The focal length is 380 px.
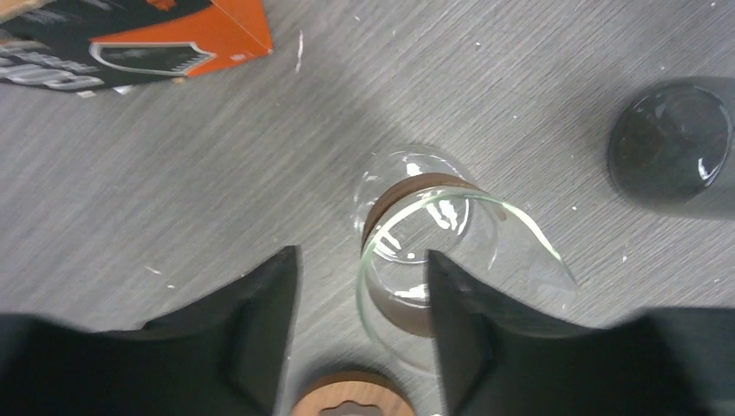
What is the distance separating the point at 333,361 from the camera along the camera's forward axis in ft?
0.951

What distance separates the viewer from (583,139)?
0.251 metres

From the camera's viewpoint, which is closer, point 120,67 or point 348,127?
point 120,67

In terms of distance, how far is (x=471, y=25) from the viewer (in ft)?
0.772

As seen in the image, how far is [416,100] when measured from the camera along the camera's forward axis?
9.68 inches

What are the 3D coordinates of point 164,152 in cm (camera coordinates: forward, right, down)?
(25.3, -13.8, -4.0)

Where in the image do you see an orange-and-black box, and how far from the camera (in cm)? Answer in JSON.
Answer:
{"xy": [130, 39], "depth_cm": 16.0}

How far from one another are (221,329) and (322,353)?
0.233 metres

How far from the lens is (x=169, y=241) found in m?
0.267

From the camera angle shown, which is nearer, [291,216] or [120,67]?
[120,67]

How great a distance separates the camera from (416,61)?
240mm

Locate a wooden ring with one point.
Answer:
(351,394)

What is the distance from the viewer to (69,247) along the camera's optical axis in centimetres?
26.8

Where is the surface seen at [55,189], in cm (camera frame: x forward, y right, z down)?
(25.8, -21.8, -1.5)

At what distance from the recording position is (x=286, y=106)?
24.6cm

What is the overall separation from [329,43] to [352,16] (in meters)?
0.021

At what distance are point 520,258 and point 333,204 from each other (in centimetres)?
14.6

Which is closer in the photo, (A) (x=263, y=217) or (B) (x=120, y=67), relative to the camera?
(B) (x=120, y=67)

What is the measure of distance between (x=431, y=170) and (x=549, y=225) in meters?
0.096

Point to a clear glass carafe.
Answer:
(433,234)
